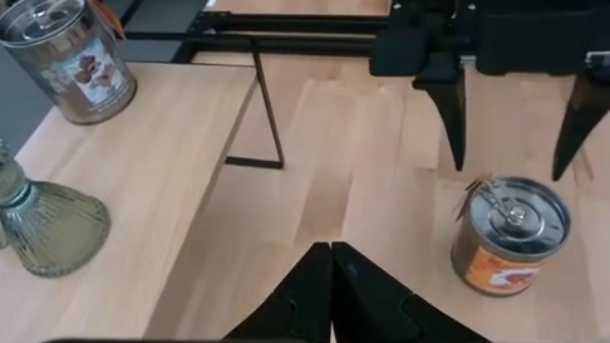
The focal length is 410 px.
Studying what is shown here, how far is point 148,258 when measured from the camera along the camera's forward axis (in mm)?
284

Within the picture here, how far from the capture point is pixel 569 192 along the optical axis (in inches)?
17.25

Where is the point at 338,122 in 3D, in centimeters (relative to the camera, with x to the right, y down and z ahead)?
(4.3, -6.4, 53.8)

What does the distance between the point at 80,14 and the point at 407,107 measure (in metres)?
0.384

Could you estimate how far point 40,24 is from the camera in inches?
12.72

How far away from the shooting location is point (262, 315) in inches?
2.52

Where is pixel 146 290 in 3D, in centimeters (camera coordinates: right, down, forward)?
(-10.8, 8.1, 26.9)

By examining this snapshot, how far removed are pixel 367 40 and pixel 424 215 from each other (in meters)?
0.295

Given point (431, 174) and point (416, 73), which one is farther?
point (431, 174)

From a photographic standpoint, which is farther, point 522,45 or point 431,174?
point 431,174

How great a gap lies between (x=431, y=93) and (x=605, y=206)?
27.9cm

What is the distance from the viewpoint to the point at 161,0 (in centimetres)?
245.8

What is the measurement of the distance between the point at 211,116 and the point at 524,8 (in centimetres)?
24.8

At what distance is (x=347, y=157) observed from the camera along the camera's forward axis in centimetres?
50.1

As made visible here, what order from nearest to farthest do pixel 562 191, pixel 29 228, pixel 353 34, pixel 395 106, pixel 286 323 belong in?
pixel 286 323
pixel 29 228
pixel 562 191
pixel 395 106
pixel 353 34

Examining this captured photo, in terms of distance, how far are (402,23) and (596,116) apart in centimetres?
13.3

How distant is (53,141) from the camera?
365 millimetres

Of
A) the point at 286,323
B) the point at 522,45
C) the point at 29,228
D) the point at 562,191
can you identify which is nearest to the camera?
the point at 286,323

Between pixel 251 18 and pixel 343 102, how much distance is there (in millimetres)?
243

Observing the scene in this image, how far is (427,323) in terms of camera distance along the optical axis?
63mm

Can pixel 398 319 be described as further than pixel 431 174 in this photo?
No

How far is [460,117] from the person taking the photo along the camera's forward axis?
28.8cm

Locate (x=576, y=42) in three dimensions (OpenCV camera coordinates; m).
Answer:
(0.131, -0.062, 0.202)
